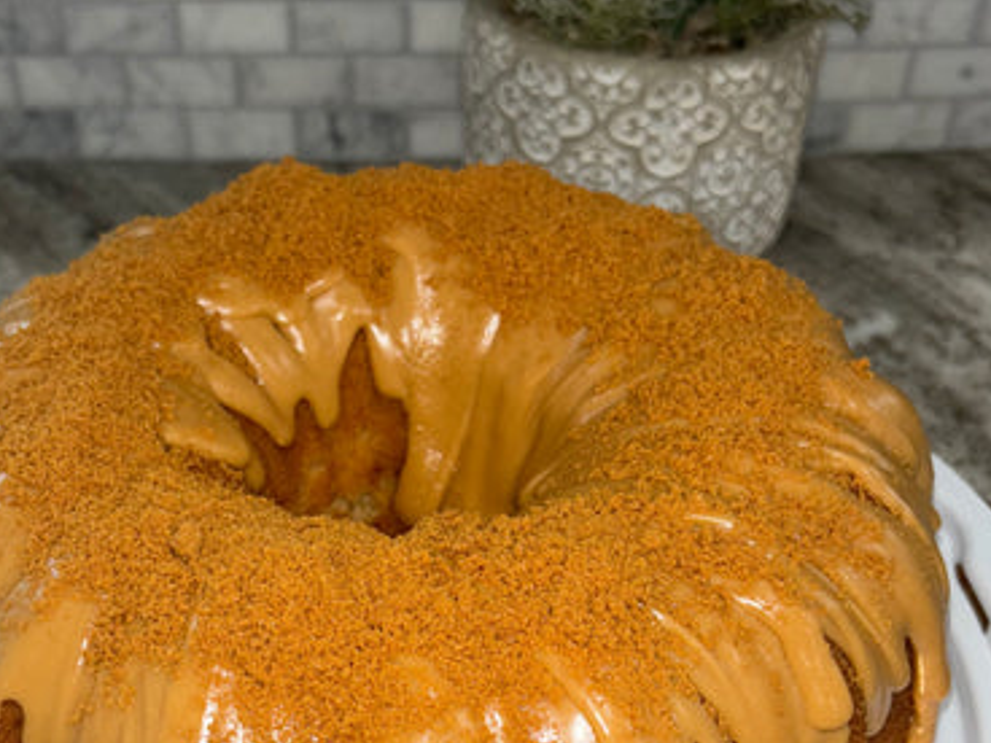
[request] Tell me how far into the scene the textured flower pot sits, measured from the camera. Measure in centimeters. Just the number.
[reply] 94.0
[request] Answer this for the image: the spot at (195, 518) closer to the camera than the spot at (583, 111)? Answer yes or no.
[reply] yes
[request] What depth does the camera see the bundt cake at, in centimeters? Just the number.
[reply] 69.4
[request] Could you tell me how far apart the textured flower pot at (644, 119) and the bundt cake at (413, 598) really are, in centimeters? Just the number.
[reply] 31.2
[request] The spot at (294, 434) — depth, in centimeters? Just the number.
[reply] 82.3
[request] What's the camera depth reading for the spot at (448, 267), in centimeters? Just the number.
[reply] 81.5
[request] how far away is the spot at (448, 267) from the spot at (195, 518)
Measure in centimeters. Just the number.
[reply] 14.4
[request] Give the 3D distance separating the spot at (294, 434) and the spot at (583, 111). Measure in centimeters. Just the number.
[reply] 19.9
